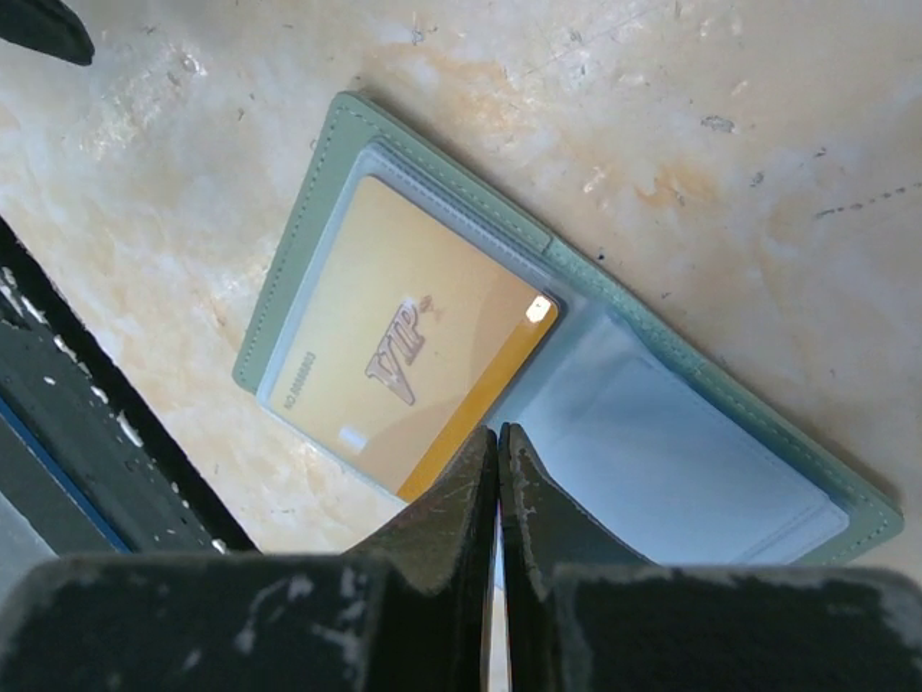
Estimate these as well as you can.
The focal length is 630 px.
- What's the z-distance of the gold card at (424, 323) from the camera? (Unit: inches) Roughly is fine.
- 6 inches
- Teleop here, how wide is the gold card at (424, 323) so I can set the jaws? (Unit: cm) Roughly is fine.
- 5 centimeters
